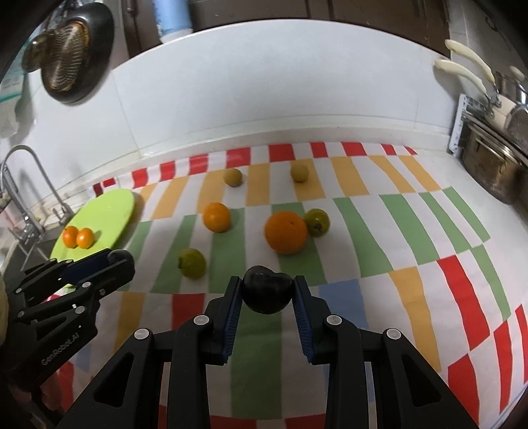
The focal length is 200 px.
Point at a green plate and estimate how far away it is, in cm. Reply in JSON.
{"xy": [107, 215], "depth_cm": 28.1}
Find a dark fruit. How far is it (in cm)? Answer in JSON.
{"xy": [266, 291], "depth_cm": 10.3}
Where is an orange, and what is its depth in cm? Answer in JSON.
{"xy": [284, 228], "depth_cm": 17.9}
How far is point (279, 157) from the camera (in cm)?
32.9
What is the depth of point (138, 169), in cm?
34.2
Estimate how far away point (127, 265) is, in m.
0.136
